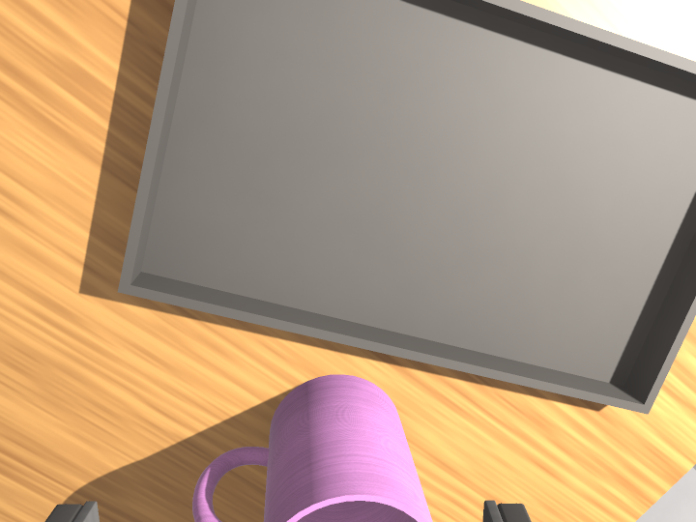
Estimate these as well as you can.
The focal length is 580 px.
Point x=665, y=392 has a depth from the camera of 37.9 centimetres.
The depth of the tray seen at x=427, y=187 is 32.2 centimetres.
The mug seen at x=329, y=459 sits 27.5 centimetres from the camera.
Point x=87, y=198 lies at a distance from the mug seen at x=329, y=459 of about 18.5 centimetres.
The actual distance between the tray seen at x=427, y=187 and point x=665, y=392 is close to 21.3 centimetres.
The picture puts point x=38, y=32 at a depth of 28.5 centimetres.
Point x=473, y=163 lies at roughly 32.1 centimetres from the camera.
